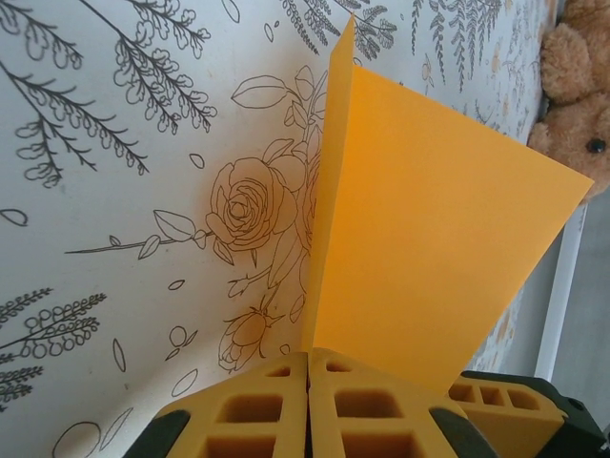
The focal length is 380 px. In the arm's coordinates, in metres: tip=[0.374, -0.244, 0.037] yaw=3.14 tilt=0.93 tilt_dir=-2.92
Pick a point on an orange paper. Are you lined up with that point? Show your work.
Orange paper: at (439, 212)
Going straight down, the gripper lands at: (237, 336)
Offset right in the image ≈ 0.046 m
Offset up in the image ≈ 0.032 m
Image right, in the arm's axes = (cos(yaw), sin(yaw)) = (cos(3.14), sin(3.14)) = (-1.000, 0.002)
Image up, in the arm's axes = (-sin(yaw), cos(yaw)) = (-0.002, -1.000)
Move = offset right × image right + offset up × image up = 0.046 × (-1.000, 0.002) + 0.032 × (-0.002, -1.000) = (-0.046, -0.032) m
Target = tip + move = (0.374, -0.244) + (-0.046, -0.032) = (0.328, -0.276) m
Length of the move = √((-0.046)² + (-0.032)²) = 0.056 m
Lined up (within 0.02 m)? 0.056 ≥ 0.02, so no
